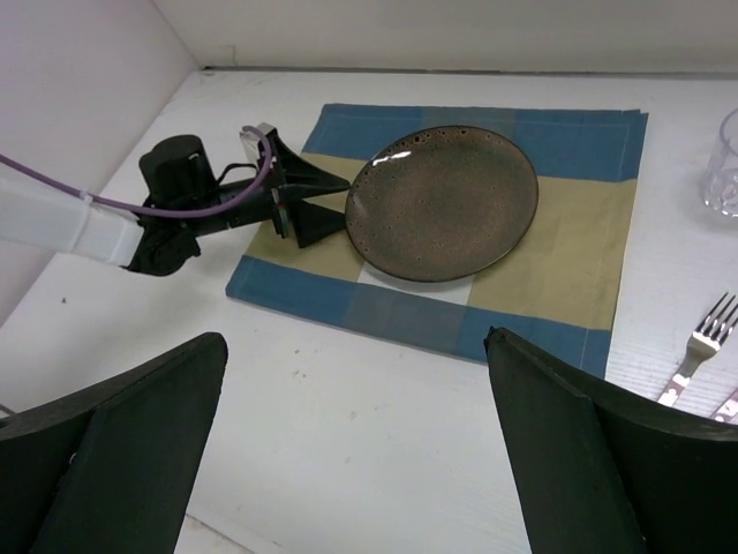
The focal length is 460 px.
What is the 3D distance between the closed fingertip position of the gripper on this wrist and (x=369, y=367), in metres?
0.370

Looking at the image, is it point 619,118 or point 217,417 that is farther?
point 619,118

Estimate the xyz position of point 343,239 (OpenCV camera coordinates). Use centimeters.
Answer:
(-3.7, -5.4, 60.3)

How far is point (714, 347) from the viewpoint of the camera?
41.6cm

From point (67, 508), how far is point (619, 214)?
0.559 metres

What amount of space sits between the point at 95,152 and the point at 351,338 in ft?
2.072

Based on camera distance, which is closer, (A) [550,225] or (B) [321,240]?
(A) [550,225]

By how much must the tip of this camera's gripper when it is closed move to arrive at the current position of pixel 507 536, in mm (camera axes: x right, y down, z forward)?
(126, 206, 248)

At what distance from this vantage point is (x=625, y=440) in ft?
0.223

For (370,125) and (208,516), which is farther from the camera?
(370,125)

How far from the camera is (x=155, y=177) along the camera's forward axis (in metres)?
0.492

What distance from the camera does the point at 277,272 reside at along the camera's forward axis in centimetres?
60.8

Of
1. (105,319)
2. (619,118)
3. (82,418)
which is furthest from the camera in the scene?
(105,319)

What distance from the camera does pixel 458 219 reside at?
1.843 feet

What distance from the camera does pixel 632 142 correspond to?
551 mm

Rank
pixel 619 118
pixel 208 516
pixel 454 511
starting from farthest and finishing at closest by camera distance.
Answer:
pixel 619 118, pixel 208 516, pixel 454 511

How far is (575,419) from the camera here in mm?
85

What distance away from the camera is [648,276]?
1.539 ft

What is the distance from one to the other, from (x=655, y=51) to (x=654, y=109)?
8.6 cm

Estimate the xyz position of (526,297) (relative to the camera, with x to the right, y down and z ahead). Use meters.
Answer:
(0.168, 0.018, 0.493)

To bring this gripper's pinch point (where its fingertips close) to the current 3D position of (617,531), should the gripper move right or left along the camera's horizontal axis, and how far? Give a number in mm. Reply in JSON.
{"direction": "right", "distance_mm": 44}

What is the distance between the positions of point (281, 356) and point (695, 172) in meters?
0.524

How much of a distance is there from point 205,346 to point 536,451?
92 mm

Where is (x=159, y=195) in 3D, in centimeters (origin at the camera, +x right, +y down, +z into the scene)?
(-23.6, -9.4, 50.5)

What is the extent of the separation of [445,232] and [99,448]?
0.505 meters

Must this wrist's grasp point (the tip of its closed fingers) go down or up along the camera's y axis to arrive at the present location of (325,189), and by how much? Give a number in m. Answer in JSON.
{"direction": "up", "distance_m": 0.127}

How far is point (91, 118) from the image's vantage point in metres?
0.800
